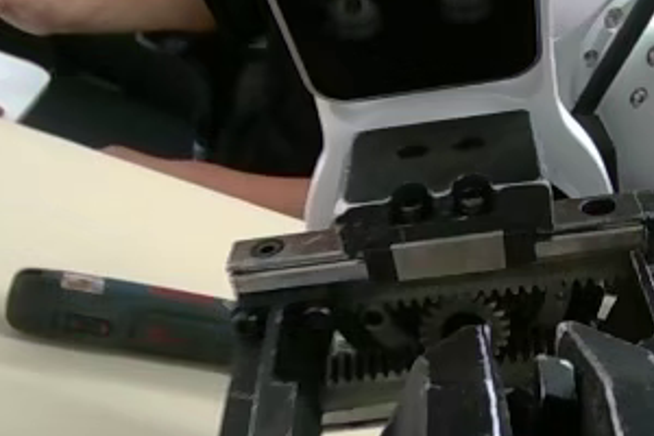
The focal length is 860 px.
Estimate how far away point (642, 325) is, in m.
0.136
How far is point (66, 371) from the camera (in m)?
0.408
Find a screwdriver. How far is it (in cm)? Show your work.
Location: (118, 317)
Edges: (114, 350), (125, 281)
Apparent span = √((125 − 114)² + (350 − 281)²) = 70 px
True span ≈ 3.5 cm
Depth = focal length × true span ÷ apparent span = 860 × 3.5 ÷ 70 = 43.0 cm
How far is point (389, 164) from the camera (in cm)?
14.4
